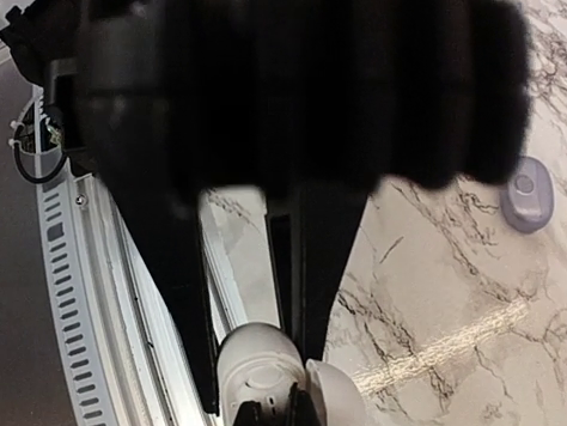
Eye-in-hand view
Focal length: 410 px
How far apart, point to point, are the charging case @ [250, 360] and pixel [252, 310]? [cm] Digits only.
20.8

Work out how far the charging case @ [250, 360] is from the camera's viewpoint. [cm] Digits only.
10.0

Check which of pixel [32, 204] and pixel [500, 241] is farther from the camera.
pixel [32, 204]

Can you measure pixel [181, 223] to pixel [500, 241]? [cm] Digits only.
29.0

Which one is closer to the lens, pixel [252, 310] or pixel [181, 223], in this image?
pixel [181, 223]

